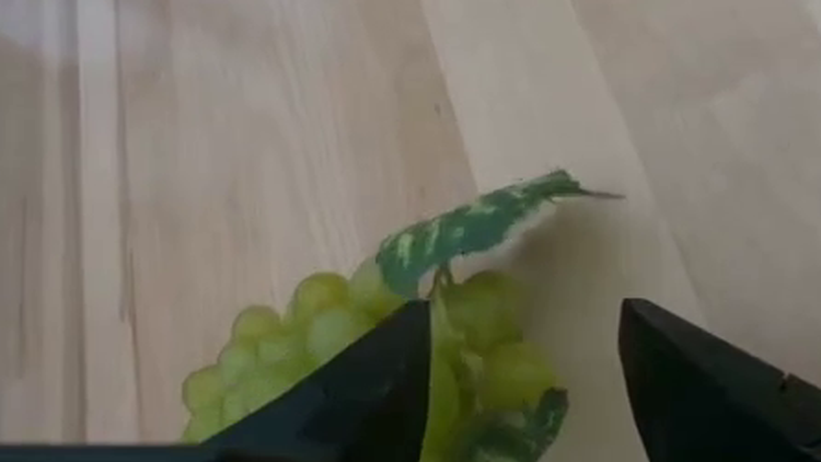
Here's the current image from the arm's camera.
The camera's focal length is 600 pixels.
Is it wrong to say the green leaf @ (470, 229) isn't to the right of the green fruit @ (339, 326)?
Yes
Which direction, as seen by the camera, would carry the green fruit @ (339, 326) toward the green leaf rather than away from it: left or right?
Right
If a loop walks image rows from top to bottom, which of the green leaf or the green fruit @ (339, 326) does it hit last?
The green fruit
